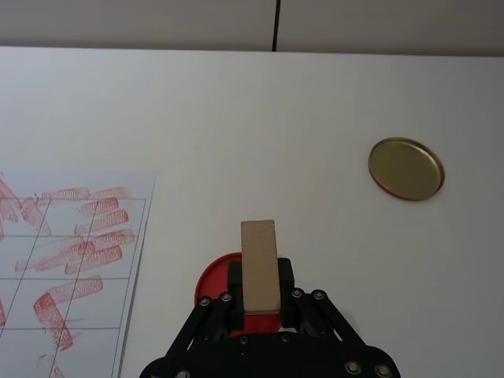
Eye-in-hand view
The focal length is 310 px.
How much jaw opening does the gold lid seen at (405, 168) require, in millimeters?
67 mm
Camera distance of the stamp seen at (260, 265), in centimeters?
15 cm
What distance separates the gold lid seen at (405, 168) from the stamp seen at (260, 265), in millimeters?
191 mm
